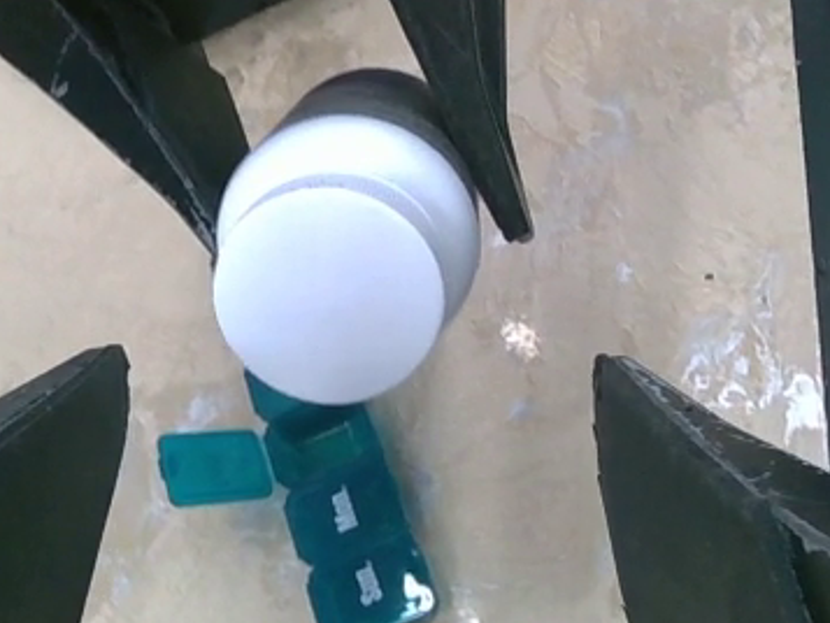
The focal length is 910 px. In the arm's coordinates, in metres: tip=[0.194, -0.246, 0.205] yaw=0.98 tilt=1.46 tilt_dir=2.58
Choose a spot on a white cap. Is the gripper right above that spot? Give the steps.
White cap: pixel (349, 226)
Spot straight below the gripper: (362, 388)
Offset right in the picture ~ 0.004 m
Offset up in the picture ~ 0.018 m
Picture right, in the arm's axes = (cos(yaw), sin(yaw)) = (cos(0.98), sin(0.98)) = (0.557, 0.830)
Picture up, in the arm's axes = (-sin(yaw), cos(yaw)) = (-0.830, 0.557)
Move = offset right * picture right + offset up * picture up = 0.004 * (0.557, 0.830) + 0.018 * (-0.830, 0.557) = (-0.013, 0.013) m
Target = tip + move = (0.194, -0.246) + (-0.013, 0.013) = (0.181, -0.233) m
Distance to move = sqrt((-0.013)**2 + 0.013**2) = 0.018 m
Lined up (within 0.02 m)? 0.018 < 0.02, so yes
